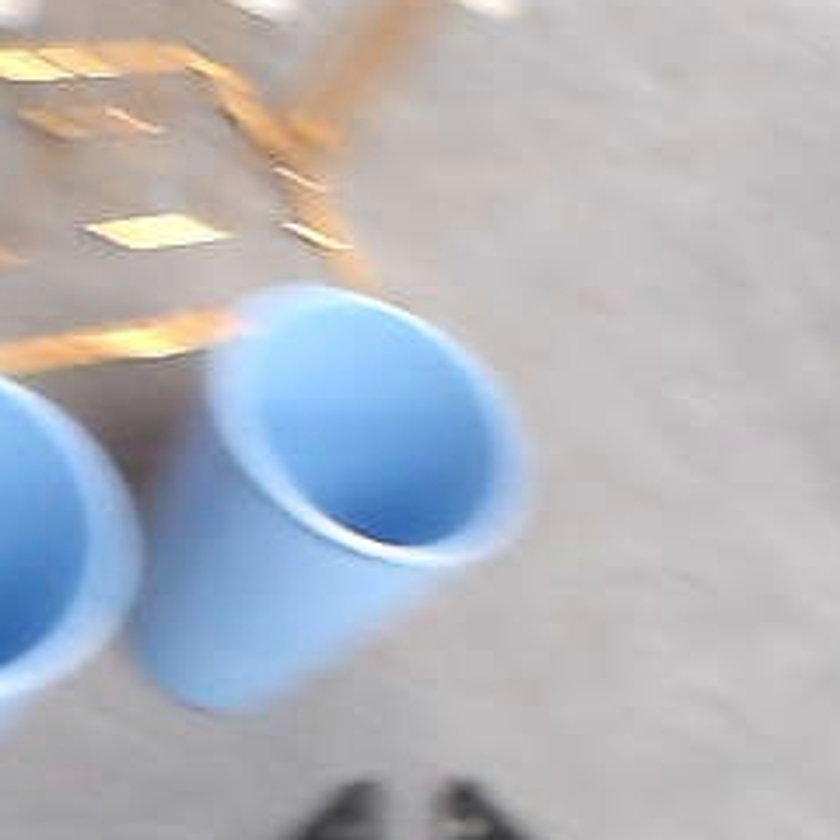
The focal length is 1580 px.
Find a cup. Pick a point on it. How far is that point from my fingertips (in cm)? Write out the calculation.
Where the fingertips would meet: pixel (406, 834), depth ~ 13.3 cm
Cup: pixel (348, 467), depth ~ 45.5 cm
Forward = object depth - fingertip depth = 45.5 - 13.3 = 32.2 cm
Right of the fingertips ~ -1.7 cm
Down from the fingertips ~ -4.0 cm
Total distance = sqrt(forward**2 + right**2 + down**2) = sqrt(32.2**2 + (-1.7)**2 + (-4.0)**2) = 32.5 cm
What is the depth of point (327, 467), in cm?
45.7
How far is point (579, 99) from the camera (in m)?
0.723
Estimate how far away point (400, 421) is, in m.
0.443
